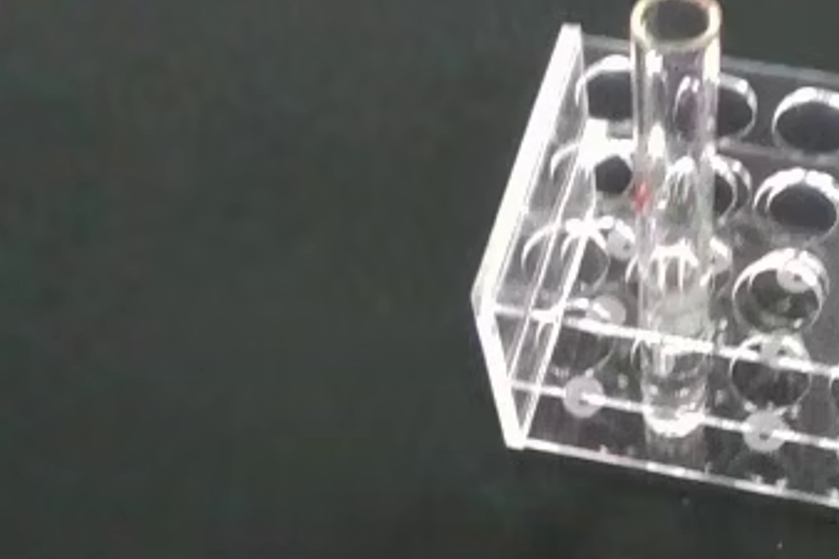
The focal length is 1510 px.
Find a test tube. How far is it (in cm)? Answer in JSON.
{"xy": [678, 23], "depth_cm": 27.9}
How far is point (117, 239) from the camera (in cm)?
42.8
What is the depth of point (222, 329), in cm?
41.1
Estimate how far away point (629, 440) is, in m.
0.387
